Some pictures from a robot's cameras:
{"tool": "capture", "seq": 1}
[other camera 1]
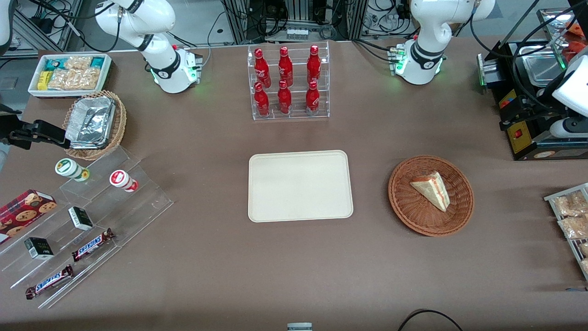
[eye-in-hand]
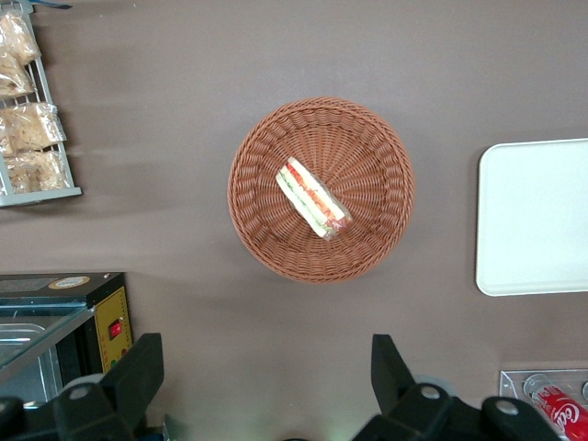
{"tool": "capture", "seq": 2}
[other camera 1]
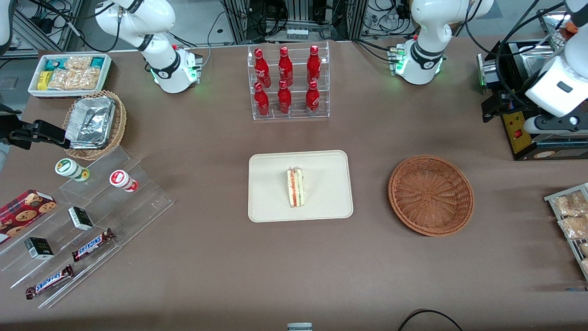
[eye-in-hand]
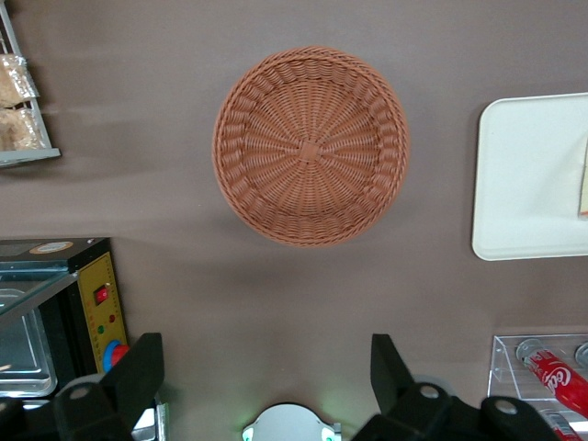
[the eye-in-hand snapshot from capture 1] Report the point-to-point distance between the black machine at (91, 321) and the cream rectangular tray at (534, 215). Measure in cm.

About 74.8 cm.

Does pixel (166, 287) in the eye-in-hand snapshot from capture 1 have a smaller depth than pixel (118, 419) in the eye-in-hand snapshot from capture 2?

Nope.

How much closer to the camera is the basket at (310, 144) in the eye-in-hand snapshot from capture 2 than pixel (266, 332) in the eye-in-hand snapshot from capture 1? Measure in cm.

10.0 cm.

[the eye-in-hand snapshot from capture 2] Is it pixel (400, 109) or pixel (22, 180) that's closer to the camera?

Pixel (400, 109).

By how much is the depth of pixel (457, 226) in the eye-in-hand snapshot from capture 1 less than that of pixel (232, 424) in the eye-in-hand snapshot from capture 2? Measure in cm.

12.3 cm.

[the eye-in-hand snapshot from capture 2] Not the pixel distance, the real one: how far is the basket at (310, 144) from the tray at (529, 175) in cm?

About 35.9 cm.

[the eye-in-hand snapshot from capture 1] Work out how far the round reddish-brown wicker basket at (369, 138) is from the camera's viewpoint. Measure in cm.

About 57.1 cm.

